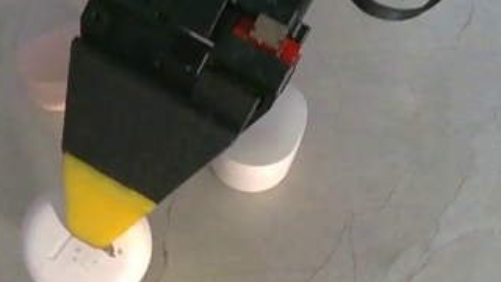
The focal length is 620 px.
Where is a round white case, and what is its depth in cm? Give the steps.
Pixel: (71, 271)
Endpoints: (22, 245), (146, 270)
Size in the image = sqrt((146 - 22)^2 + (270 - 245)^2) = 126 px
Actual size ≈ 4.7 cm
Depth = focal length * actual size / size in the image = 620 * 4.7 / 126 = 23.1 cm
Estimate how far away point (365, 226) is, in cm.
28.1
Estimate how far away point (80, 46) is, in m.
0.191
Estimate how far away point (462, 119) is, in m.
0.323
